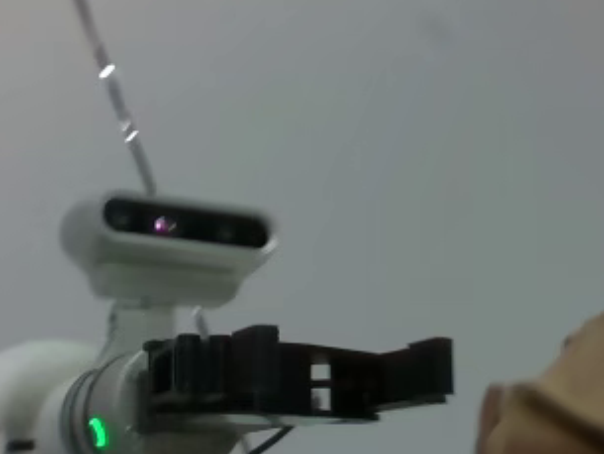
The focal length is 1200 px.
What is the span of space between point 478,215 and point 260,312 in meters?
0.176

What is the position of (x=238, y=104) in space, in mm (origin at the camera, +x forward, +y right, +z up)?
(869, -45, 88)

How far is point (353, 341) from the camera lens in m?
0.865

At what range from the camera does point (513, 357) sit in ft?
2.873

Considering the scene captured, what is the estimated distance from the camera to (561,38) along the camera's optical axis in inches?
35.39

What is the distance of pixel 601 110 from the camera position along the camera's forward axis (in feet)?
2.948

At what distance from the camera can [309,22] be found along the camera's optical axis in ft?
2.885

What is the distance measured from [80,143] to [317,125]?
0.552 feet

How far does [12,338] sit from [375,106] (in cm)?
30.4

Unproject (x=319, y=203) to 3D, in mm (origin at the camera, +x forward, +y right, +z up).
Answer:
(870, 13, 17)

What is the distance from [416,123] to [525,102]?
8.5 centimetres

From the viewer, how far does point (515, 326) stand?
0.878 meters

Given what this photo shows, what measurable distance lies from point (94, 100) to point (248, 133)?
4.31 inches

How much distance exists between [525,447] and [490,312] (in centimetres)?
52.4

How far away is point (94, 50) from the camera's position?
33.89 inches

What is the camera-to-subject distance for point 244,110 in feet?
2.852

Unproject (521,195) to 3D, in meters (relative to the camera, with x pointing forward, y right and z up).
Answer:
(0.887, 0.163, 0.024)

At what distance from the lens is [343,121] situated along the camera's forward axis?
877 mm
